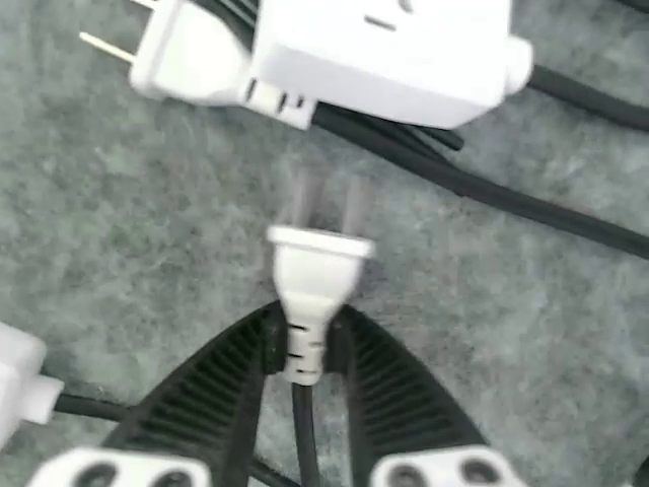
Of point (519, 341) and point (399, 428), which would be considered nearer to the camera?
point (399, 428)

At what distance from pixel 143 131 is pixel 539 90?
9.4cm

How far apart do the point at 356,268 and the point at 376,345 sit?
0.062 feet

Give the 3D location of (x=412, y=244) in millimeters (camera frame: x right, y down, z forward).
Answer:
(20, 0, 116)

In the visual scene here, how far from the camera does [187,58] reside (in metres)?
0.096

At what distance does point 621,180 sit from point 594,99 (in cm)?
2.2

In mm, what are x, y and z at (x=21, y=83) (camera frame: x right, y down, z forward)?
(-74, -38, 108)

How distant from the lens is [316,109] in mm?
102

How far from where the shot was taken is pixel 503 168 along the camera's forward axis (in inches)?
4.45

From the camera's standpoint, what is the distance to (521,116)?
111 millimetres

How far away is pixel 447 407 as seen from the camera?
0.089 metres

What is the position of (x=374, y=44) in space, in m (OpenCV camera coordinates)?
(0.007, -0.036, 0.082)

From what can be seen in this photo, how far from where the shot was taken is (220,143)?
11.1 cm

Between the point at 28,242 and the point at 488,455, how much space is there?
0.378ft

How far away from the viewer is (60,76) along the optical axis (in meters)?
0.108

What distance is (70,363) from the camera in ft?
0.401

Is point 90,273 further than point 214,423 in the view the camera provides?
Yes

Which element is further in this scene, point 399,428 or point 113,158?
point 113,158

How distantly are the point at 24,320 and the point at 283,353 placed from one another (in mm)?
69

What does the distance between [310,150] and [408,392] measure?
60mm

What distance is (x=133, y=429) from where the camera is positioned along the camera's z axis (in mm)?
80
